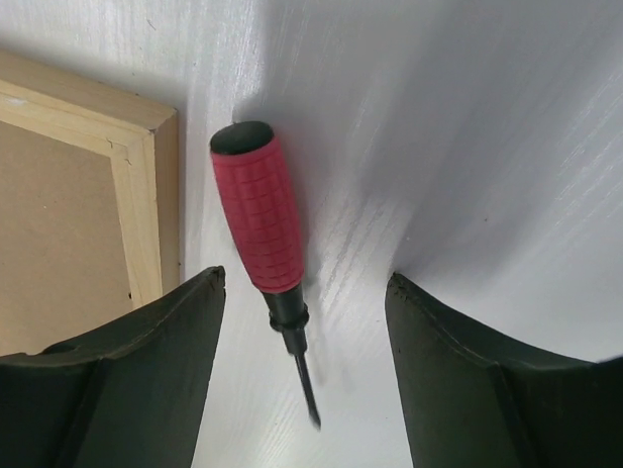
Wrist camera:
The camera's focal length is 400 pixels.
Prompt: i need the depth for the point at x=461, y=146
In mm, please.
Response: 110 mm

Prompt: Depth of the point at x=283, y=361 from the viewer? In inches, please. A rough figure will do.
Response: 8 in

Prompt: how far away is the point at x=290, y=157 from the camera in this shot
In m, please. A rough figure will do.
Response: 0.12 m

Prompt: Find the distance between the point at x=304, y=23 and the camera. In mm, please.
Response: 97 mm

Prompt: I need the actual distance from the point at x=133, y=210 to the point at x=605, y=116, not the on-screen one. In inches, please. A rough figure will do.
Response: 6 in

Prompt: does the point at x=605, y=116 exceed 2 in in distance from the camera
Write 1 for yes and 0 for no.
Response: 1

